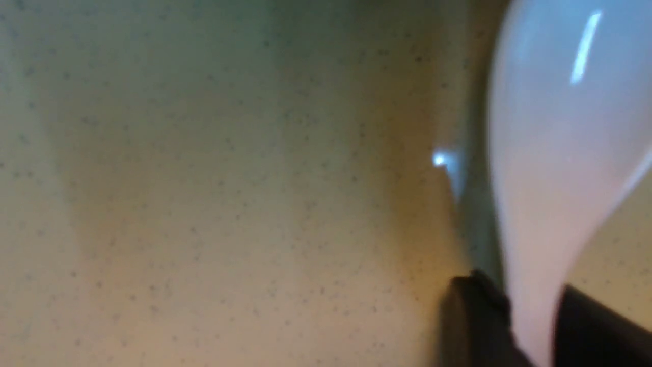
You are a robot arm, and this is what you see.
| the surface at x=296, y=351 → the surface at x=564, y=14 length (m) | 0.115 |
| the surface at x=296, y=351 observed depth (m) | 0.143 |
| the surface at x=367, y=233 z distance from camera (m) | 0.122 |
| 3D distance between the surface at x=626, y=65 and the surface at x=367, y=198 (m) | 0.068 |
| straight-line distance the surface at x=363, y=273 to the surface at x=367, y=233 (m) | 0.014 |
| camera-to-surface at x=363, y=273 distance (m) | 0.129 |
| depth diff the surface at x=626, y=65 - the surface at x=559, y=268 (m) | -0.022 |
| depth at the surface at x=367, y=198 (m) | 0.116 |
